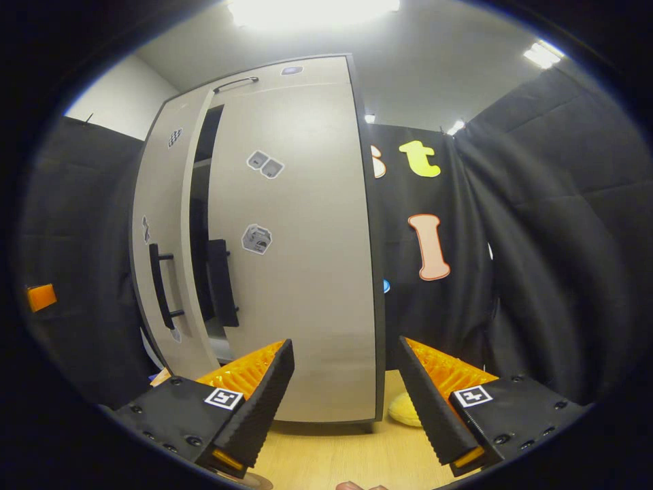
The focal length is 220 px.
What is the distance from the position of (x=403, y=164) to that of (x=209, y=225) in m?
0.98

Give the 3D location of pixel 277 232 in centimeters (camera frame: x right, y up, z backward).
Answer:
(-6.9, 2.0, -29.7)

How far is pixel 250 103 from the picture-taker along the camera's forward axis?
0.30 m

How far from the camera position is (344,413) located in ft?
1.02

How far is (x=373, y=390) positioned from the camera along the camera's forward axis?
1.012 ft

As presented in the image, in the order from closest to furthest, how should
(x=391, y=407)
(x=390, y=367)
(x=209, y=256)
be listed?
1. (x=209, y=256)
2. (x=391, y=407)
3. (x=390, y=367)

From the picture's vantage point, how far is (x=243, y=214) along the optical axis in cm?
29.3

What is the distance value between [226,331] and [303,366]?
5.58 inches

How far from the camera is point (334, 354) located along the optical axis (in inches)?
12.10

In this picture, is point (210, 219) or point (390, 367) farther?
point (390, 367)

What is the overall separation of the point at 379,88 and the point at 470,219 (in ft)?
4.00

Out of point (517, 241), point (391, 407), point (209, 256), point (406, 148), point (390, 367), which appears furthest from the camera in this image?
point (406, 148)

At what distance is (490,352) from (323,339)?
98.1cm

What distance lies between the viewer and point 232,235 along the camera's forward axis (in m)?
0.29

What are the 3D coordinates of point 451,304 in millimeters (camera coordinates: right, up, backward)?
(575, -312, -844)

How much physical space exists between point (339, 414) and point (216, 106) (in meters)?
0.75

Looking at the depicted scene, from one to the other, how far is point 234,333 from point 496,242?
3.458 ft

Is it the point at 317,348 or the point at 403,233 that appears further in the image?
the point at 403,233

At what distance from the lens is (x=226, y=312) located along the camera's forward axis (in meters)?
0.27

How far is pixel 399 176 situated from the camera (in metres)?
0.94

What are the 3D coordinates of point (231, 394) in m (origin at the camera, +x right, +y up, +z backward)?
(-0.043, -0.071, -0.065)

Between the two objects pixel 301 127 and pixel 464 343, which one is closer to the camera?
pixel 301 127

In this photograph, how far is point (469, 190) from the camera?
931 millimetres
